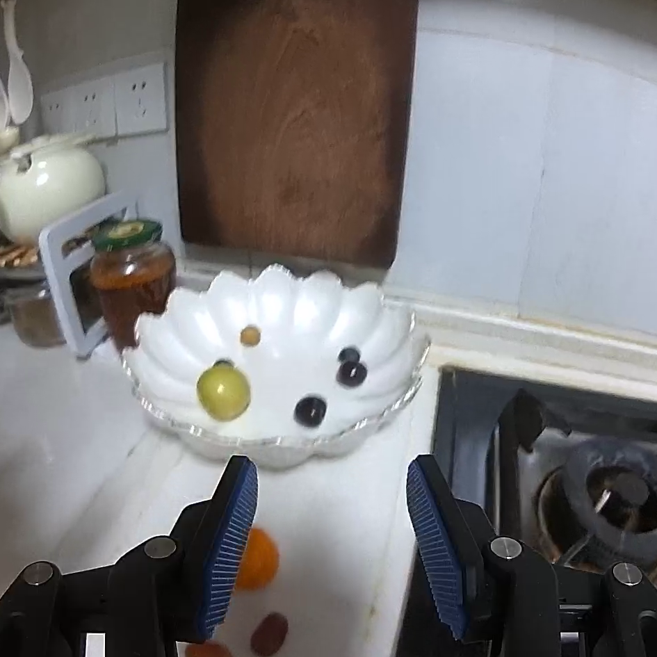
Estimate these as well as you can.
Prompt: What's the green fruit @ (x=222, y=388)'s width? Use a full sentence.
Response: Side to side, the width of the green fruit @ (x=222, y=388) is about 5.0 centimeters.

Prompt: which of the green fruit @ (x=222, y=388) and the white scalloped plate @ (x=308, y=319) does the camera see from farther away
Use a full sentence.
Response: Seen from the camera, of the green fruit @ (x=222, y=388) and the white scalloped plate @ (x=308, y=319) the further one is the white scalloped plate.

Prompt: Using depth, how far is the white scalloped plate @ (x=308, y=319) from the green fruit @ (x=222, y=388)? Use a full sentence.
Response: In the real scene, the white scalloped plate @ (x=308, y=319) and the green fruit @ (x=222, y=388) are separated by 17.4 centimeters, point to point.

